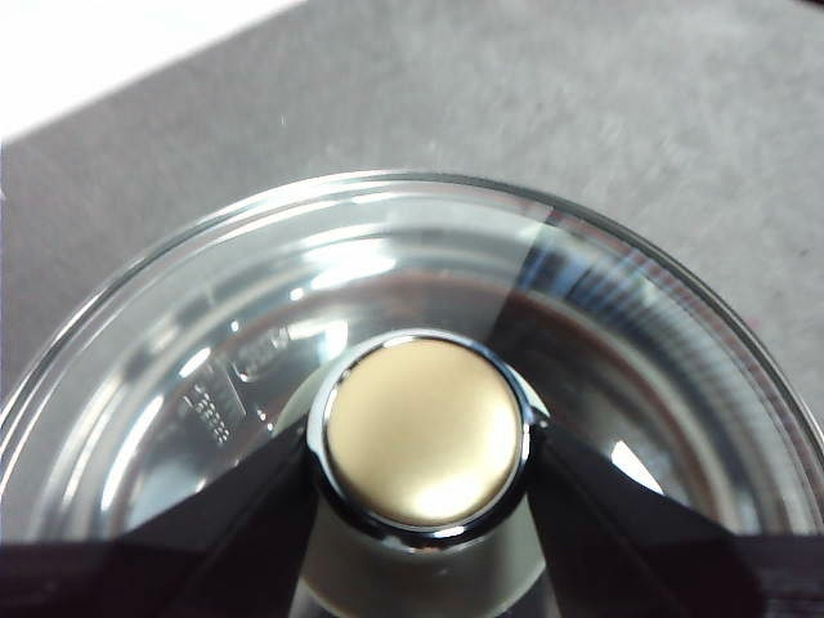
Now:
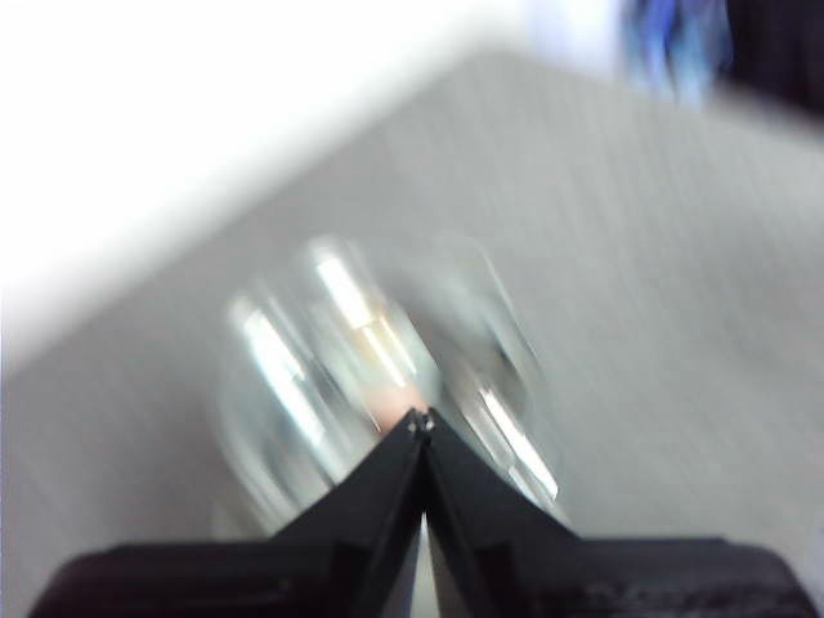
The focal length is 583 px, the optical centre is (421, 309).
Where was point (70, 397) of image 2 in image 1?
out of view
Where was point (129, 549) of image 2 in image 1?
on the gripper
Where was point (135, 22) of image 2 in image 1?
out of view
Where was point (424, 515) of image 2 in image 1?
on the gripper
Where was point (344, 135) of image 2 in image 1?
out of view
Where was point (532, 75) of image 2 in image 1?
out of view
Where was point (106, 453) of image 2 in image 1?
out of view
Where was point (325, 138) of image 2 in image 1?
out of view
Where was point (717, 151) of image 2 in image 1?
out of view
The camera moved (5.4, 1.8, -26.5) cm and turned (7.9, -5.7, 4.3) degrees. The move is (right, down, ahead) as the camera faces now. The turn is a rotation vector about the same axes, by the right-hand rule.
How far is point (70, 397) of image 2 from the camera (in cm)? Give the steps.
Same point in image 1: out of view, so can't triangulate
Depth ~ 64.5 cm
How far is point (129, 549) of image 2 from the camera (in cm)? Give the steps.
Same point in image 1: it moves with the camera, so can't triangulate
Depth ~ 5.7 cm
